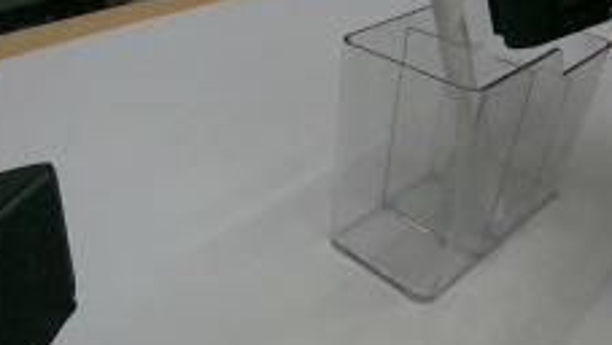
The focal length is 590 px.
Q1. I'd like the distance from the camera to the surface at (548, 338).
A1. roughly 237 mm

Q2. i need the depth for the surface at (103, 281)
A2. roughly 261 mm

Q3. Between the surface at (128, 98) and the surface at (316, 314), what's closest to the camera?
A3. the surface at (316, 314)

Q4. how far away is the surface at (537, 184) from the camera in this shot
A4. roughly 284 mm

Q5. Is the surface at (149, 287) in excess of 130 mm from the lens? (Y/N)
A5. Y

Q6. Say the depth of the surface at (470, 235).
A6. roughly 249 mm

